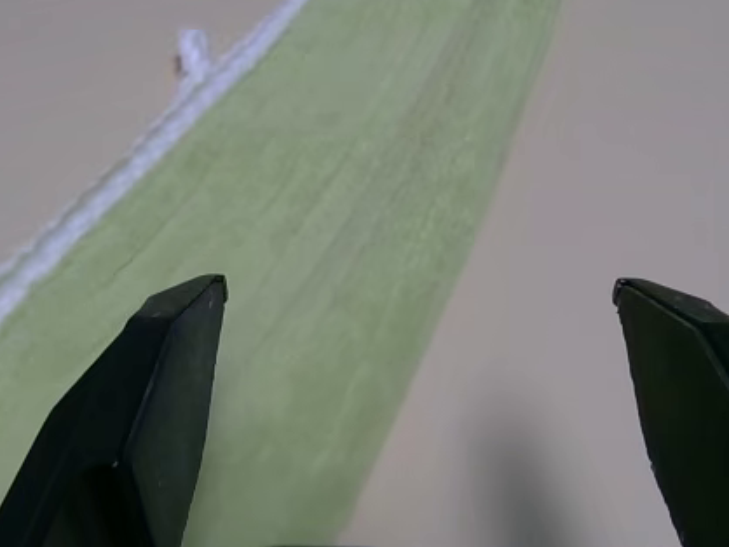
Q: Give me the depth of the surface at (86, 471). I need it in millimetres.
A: I'd estimate 74 millimetres.
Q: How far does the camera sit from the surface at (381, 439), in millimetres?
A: Approximately 183 millimetres.
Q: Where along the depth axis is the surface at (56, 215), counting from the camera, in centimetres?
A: That's 23.9 centimetres.
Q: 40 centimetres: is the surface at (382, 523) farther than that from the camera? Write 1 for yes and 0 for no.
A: 0
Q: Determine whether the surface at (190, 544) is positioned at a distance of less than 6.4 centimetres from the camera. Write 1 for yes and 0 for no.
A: 0
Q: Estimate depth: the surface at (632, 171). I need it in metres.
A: Around 0.247 metres.
